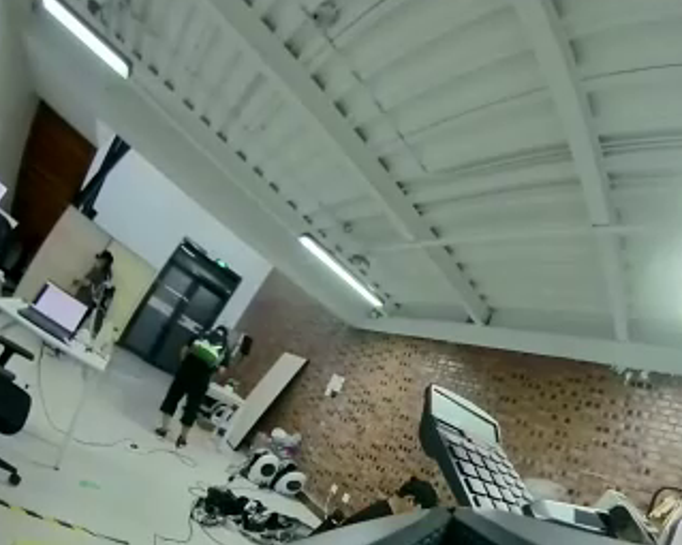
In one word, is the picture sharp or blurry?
Blurry
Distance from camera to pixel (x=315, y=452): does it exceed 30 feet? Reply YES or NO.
NO
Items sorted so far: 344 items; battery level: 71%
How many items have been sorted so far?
344 items
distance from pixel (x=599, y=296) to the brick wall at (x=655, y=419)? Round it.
The distance is about 4 feet.
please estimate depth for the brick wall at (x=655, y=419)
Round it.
I'd estimate 5 feet.
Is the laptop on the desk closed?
No, it's open
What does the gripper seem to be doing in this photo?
Probably handling a calculator
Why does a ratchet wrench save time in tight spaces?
It turns a bolt with short back-and-forth swings, without being lifted off and refitted each time.
